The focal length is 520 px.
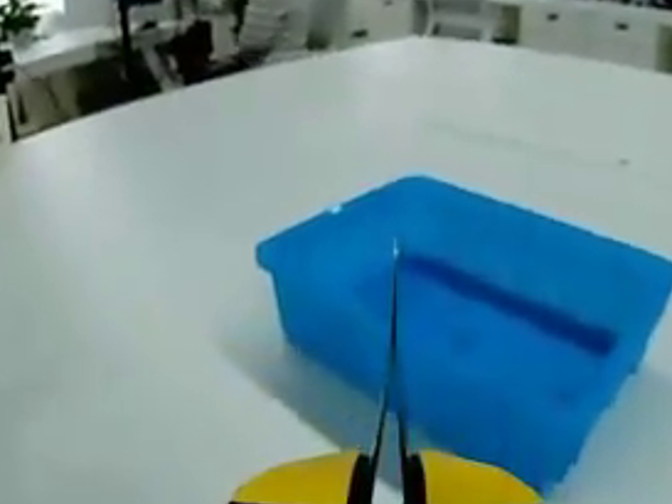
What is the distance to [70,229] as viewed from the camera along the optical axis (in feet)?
1.275

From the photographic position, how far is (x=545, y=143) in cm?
49.0

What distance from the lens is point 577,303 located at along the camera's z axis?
0.798ft

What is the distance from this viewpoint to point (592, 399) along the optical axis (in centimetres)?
15.0

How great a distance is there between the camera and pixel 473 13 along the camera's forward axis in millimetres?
2719

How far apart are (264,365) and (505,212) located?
14.6 cm

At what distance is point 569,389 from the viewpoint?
21.4cm

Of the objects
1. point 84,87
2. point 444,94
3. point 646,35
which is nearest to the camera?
point 444,94

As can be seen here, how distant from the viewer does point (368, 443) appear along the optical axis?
205mm

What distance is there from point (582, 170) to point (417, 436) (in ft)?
1.060

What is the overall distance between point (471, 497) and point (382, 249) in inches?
8.72

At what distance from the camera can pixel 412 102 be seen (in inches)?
25.15

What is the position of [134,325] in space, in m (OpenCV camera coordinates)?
(-0.115, 0.043, 0.280)

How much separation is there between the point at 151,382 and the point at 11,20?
3.170 meters

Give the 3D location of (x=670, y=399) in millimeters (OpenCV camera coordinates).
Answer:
(152, 73, 199)

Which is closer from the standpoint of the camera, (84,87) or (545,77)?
(545,77)

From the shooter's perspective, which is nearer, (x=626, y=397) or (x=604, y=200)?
(x=626, y=397)

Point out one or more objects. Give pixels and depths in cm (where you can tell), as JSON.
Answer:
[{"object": "container", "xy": [464, 311], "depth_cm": 27.1}, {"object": "tweezers", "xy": [390, 362]}]
